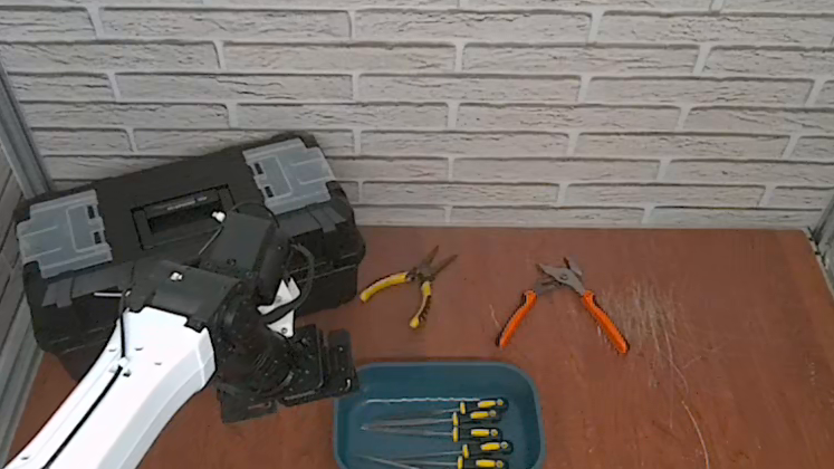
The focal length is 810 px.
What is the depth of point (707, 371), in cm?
107.7
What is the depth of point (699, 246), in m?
1.226
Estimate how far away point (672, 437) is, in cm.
100.8
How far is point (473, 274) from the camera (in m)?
1.182
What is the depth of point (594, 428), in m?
1.015
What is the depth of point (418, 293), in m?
1.147
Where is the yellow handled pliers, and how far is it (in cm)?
(425, 270), 117.3 cm
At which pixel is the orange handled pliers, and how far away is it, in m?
(552, 279), 1.163 m
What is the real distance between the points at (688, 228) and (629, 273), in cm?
15.8
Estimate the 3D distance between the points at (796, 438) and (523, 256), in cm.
44.0
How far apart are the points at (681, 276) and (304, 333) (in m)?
0.667
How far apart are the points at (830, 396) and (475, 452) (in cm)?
47.8
